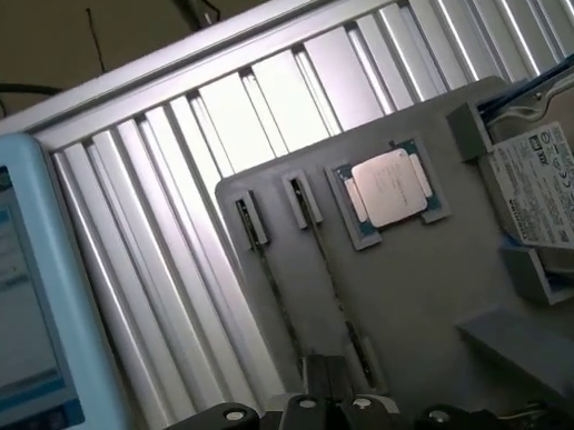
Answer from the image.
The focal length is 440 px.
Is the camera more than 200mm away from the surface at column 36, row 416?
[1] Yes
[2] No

1

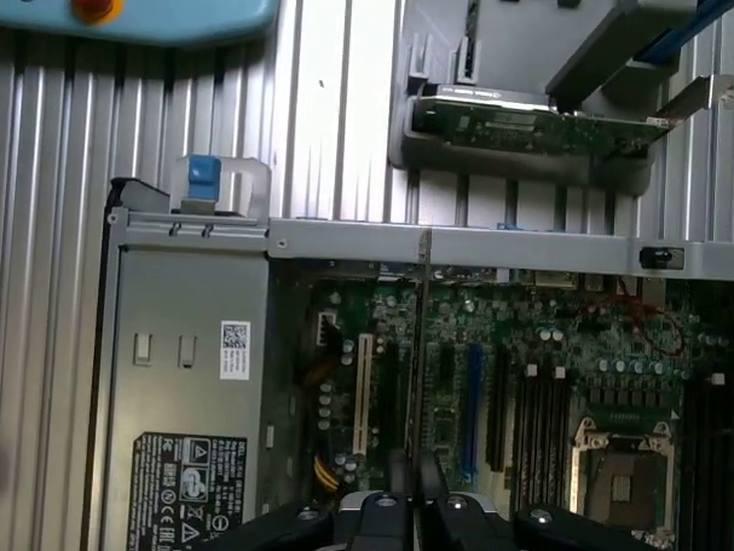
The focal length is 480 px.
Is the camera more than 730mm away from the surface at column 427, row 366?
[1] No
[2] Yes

1

